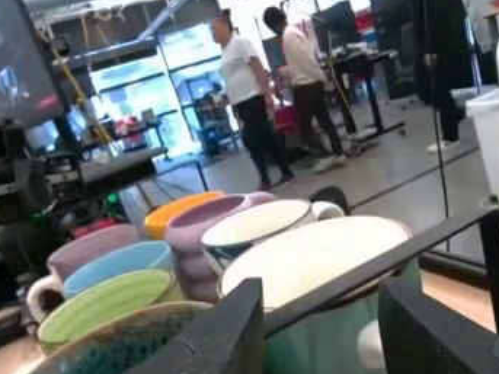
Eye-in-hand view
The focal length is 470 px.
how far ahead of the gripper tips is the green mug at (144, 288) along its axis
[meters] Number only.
0.189
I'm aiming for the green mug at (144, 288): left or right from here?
left
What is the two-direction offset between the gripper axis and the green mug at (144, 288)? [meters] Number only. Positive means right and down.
[-0.105, 0.107]
